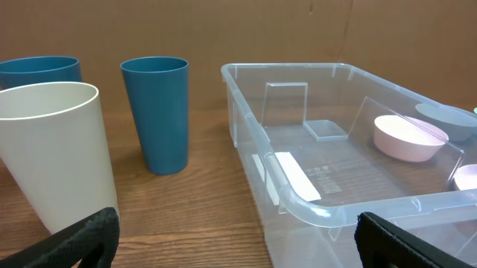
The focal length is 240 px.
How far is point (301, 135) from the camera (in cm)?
49.9
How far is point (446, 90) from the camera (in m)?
0.711
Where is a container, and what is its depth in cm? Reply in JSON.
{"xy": [307, 107], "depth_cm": 52.6}
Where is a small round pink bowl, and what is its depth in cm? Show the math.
Location: (405, 141)
Edges: (374, 130), (440, 147)
Span in the image = sqrt((440 - 374)^2 + (147 - 130)^2) = 68 px
Real span: about 11.1 cm
Distance from the camera = focal length * real span / span in the image = 240 * 11.1 / 68 = 39.2 cm
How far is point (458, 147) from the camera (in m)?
0.299
